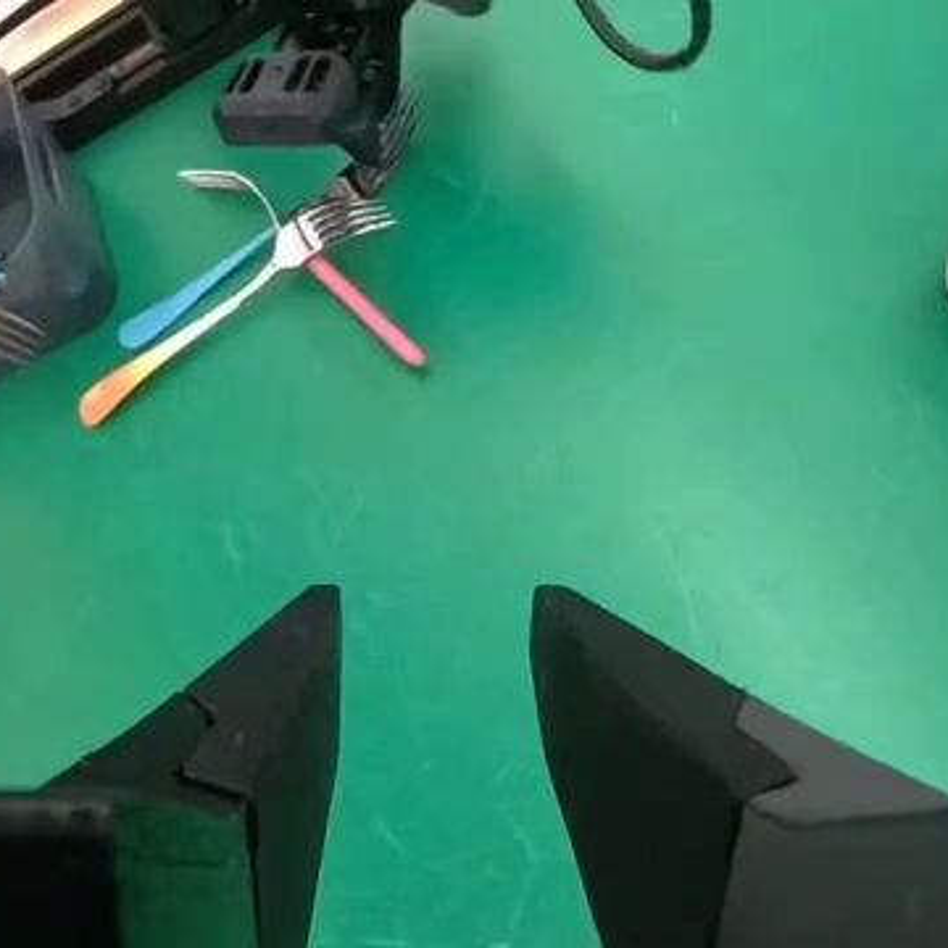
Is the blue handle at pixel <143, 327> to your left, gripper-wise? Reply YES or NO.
YES
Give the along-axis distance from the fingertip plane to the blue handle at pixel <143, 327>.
In the gripper's forward direction, the gap from the tips to the blue handle at pixel <143, 327> measures 38.6 centimeters.
